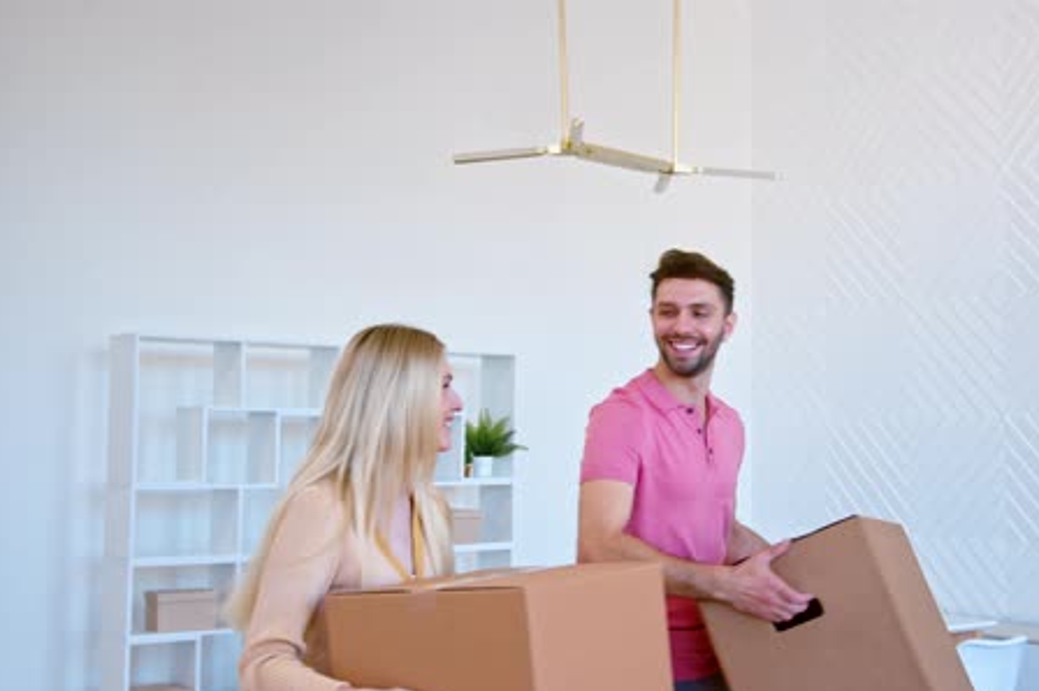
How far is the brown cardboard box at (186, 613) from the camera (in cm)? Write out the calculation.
Endpoints: (144, 614), (219, 611)
True size ≈ 26.9 cm
Size in pixels = √((219 − 144)² + (614 − 611)²) = 75 px
Focal length ≈ 1290 px
Depth = focal length × true size / size in pixels = 1290 × 26.9 / 75 = 462.7 cm
